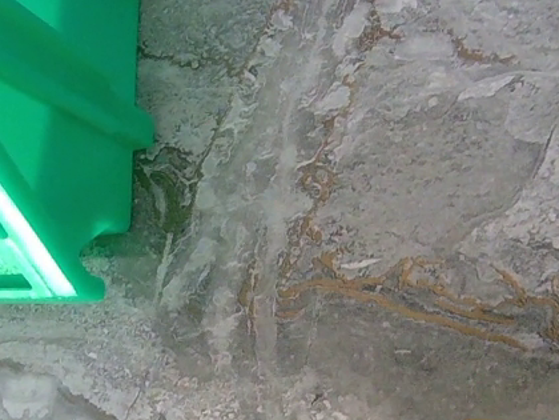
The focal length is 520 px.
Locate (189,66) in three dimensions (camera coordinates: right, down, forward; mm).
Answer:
(-30, -48, 181)

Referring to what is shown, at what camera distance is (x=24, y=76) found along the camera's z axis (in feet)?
0.409

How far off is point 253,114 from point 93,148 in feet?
0.161

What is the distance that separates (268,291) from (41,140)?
0.236 ft

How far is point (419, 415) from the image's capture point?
12.7cm

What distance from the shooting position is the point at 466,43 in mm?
145

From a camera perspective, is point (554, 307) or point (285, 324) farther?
point (285, 324)

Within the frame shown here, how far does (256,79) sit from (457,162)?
0.069 m

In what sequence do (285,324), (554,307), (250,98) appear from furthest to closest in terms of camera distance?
(250,98), (285,324), (554,307)

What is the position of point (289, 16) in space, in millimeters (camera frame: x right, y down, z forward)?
(3, -61, 170)

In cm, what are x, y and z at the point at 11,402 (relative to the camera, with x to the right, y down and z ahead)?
(-9.4, 6.7, 17.9)

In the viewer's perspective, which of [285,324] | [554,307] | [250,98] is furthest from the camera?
[250,98]

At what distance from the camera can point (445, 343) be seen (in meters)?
0.129

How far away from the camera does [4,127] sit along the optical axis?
0.122 m

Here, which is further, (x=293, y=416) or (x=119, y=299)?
(x=119, y=299)

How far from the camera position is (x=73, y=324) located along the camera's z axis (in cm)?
17.6

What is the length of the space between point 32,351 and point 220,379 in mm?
75

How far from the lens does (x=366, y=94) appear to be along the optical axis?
0.153 meters

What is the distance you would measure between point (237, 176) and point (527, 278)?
88mm

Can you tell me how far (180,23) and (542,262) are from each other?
0.140 metres

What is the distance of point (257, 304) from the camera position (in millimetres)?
152

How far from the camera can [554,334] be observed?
12.0 cm

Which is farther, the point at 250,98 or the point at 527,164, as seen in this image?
the point at 250,98
